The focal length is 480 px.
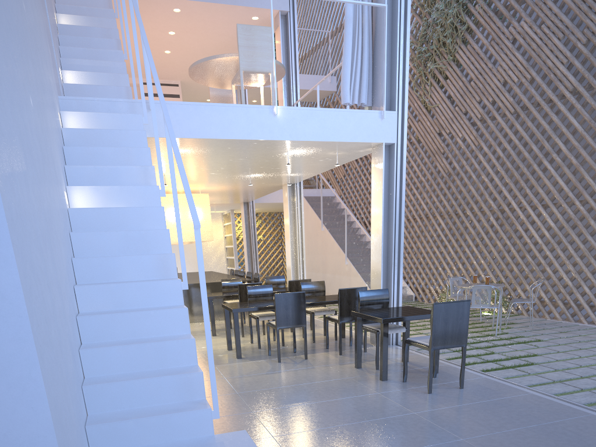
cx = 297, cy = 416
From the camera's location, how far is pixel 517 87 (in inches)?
155

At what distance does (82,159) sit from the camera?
2107 mm

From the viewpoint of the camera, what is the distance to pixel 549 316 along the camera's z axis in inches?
160

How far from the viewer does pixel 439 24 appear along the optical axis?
14.8 ft

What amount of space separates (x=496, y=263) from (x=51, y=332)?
438 centimetres

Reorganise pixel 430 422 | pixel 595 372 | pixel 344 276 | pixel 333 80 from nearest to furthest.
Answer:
pixel 430 422 → pixel 595 372 → pixel 344 276 → pixel 333 80

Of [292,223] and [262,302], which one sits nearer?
[262,302]

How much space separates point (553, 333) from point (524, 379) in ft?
4.55

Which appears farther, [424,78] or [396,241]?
[424,78]

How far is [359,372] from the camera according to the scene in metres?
2.64

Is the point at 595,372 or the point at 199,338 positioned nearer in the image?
the point at 595,372

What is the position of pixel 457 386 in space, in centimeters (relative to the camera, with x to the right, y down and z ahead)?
(77, -14, 232)

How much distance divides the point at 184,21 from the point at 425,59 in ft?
7.80

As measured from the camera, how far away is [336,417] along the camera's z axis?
6.48ft

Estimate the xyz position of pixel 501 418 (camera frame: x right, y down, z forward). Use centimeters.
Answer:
(80, 1, 188)

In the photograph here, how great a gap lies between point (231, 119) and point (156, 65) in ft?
11.8

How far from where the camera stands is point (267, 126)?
2614 millimetres

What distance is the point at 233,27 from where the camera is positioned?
171 inches

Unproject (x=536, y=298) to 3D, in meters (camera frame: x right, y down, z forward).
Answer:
(2.06, -1.01, 4.13)

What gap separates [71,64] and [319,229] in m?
3.73

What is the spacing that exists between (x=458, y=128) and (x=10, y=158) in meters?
4.77

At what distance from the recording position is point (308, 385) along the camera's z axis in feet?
7.99

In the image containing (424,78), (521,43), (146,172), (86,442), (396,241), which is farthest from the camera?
(424,78)
